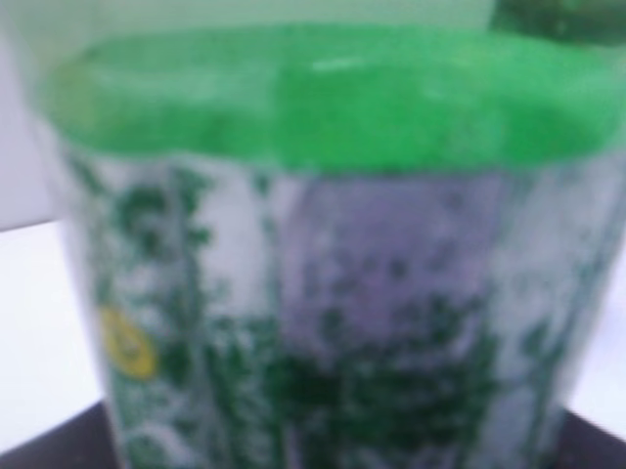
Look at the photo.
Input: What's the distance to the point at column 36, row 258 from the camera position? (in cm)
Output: 24.9
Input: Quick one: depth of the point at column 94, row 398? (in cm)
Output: 19.2
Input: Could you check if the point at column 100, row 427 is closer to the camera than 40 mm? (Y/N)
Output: N.
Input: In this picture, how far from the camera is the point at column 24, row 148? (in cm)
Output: 28.7
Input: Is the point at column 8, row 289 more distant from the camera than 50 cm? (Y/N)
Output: N.
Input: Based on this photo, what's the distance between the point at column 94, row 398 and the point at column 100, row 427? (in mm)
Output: 135
